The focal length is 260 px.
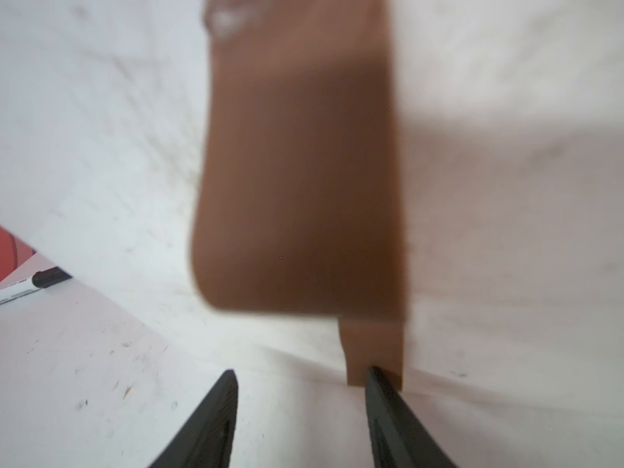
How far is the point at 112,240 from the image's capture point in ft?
0.25

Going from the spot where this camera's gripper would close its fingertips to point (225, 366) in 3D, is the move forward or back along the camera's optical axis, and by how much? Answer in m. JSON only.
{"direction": "forward", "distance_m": 0.053}

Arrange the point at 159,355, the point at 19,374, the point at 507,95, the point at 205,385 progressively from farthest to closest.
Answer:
1. the point at 19,374
2. the point at 159,355
3. the point at 205,385
4. the point at 507,95

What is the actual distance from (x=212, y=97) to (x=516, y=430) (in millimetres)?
138

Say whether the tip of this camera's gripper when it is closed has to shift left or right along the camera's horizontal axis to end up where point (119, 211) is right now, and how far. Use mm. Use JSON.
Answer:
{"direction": "left", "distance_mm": 48}

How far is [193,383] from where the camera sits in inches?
5.85

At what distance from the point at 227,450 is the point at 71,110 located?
9.3 centimetres

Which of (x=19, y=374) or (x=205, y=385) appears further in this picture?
(x=19, y=374)

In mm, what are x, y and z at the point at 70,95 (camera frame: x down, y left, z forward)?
(-25, 47, 50)

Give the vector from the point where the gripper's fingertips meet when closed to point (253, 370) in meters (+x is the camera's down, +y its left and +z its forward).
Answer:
(0.018, 0.029, 0.045)

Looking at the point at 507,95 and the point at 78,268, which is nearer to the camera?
the point at 507,95

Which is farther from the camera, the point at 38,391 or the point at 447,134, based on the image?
the point at 38,391

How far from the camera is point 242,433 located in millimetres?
124

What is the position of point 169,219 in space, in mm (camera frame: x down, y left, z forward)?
(-3, 36, 65)

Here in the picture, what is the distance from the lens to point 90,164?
58 millimetres

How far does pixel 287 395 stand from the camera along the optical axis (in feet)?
0.42

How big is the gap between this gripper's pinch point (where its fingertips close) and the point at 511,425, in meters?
0.08

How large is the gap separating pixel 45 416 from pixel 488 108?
0.27 meters

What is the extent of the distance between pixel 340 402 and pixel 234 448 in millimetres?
53

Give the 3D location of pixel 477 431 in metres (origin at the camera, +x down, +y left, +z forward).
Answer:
(0.069, -0.062, 0.101)

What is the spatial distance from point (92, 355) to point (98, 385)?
3.0 centimetres

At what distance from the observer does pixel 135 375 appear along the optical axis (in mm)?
164

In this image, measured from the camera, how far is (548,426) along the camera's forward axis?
0.10 metres

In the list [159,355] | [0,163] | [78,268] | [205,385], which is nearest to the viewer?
[0,163]

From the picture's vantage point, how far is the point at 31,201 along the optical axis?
7.0 centimetres

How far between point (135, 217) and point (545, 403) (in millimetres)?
146

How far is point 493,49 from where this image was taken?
0.04 meters
